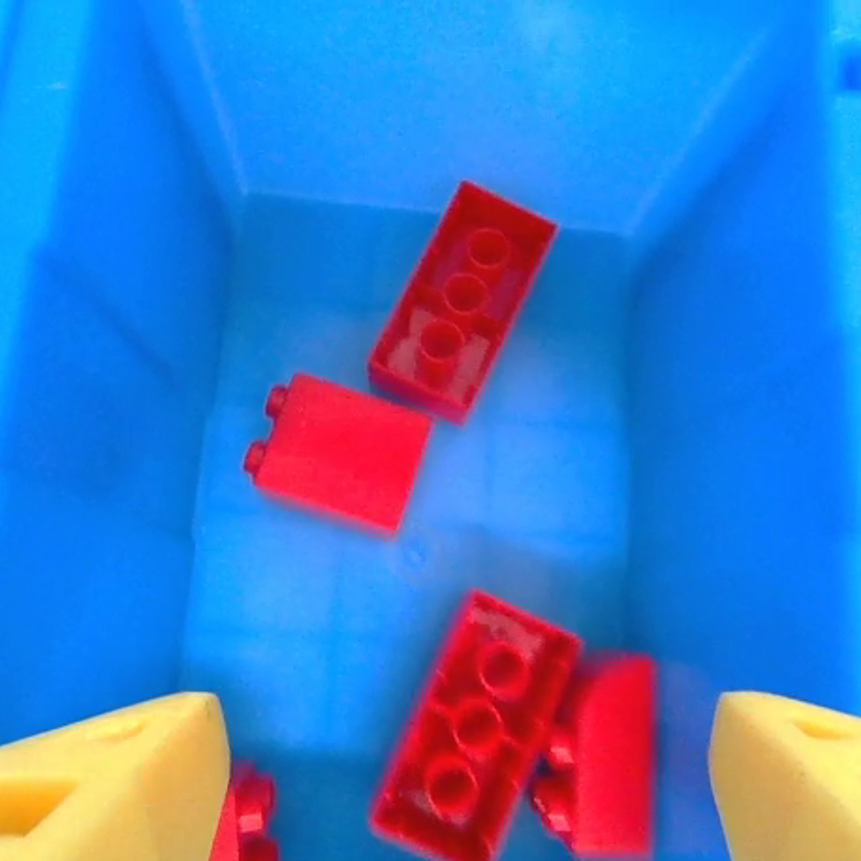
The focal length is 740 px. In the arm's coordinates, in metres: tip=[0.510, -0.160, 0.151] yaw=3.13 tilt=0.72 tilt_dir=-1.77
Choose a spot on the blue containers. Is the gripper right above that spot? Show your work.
Blue containers: pixel (435, 94)
Spot straight below the gripper: (401, 682)
Offset right in the image ≈ 0.002 m
Offset up in the image ≈ 0.143 m
Image right, in the arm's axes = (cos(yaw), sin(yaw)) = (cos(3.13), sin(3.13)) = (-1.000, 0.012)
Image up, in the arm's axes = (-sin(yaw), cos(yaw)) = (-0.012, -1.000)
Move = offset right × image right + offset up × image up = 0.002 × (-1.000, 0.012) + 0.143 × (-0.012, -1.000) = (-0.004, -0.143) m
Target = tip + move = (0.510, -0.160) + (-0.004, -0.143) = (0.506, -0.303) m
Length of the move = √((-0.004)² + (-0.143)²) = 0.143 m
Lined up (within 0.02 m)? 0.143 ≥ 0.02, so no
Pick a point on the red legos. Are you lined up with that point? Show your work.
Red legos: pixel (459, 299)
Spot straight below the gripper: (401, 682)
Offset right in the image ≈ 0.015 m
Offset up in the image ≈ 0.110 m
Image right, in the arm's axes = (cos(yaw), sin(yaw)) = (cos(3.13), sin(3.13)) = (-1.000, 0.012)
Image up, in the arm's axes = (-sin(yaw), cos(yaw)) = (-0.012, -1.000)
Move = offset right × image right + offset up × image up = 0.015 × (-1.000, 0.012) + 0.110 × (-0.012, -1.000) = (-0.016, -0.110) m
Target = tip + move = (0.510, -0.160) + (-0.016, -0.110) = (0.494, -0.270) m
Length of the move = √((-0.016)² + (-0.110)²) = 0.111 m
Lined up (within 0.02 m)? 0.111 ≥ 0.02, so no
